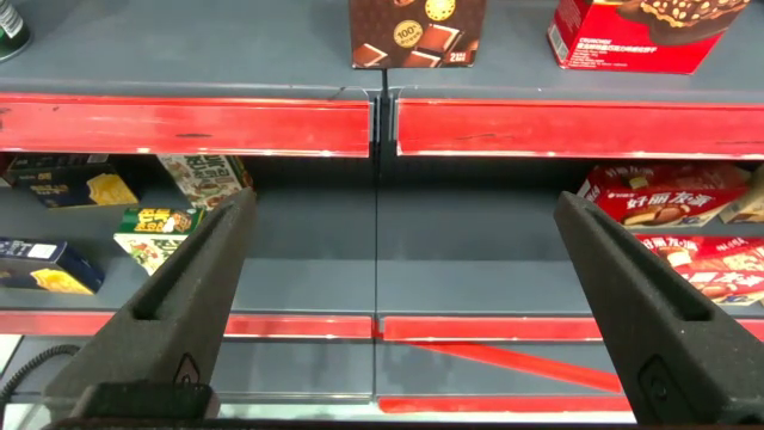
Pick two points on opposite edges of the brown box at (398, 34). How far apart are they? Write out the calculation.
Physical size ~ 9.2 cm
Endpoints: (351, 34), (480, 34)
Size in pixels = 480 - 351 = 129 px
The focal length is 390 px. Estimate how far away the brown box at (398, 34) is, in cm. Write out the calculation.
Depth = focal length * physical size / size in pixels = 390 * 9.2 / 129 = 27.8 cm
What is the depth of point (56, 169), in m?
0.64
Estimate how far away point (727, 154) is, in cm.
30.6
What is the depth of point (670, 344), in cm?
7.6
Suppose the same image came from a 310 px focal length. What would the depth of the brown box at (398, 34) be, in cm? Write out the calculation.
Depth = focal length * physical size / size in pixels = 310 * 9.2 / 129 = 22.1 cm
